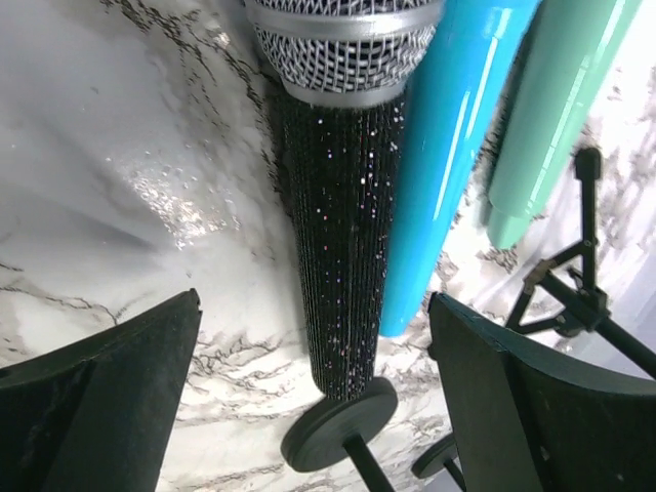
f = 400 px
- Identify whichever of the black glitter microphone at (338, 227) and the spot at (165, 278) lies farther from the camera.
- The spot at (165, 278)
- Depth reading at the spot at (548, 366)?
- 7.9 cm
- Determine whether the spot at (93, 58) is positioned farther from the camera than the spot at (569, 297). (yes/no)
- No
- How far from the camera would you say the spot at (120, 101) is?
- 11.6 cm
- Find the distance between the spot at (120, 101) and the black glitter microphone at (338, 227).
- 7.7 cm
- How far away does the spot at (328, 384) sit from the point where this was shot?
- 22.1 cm
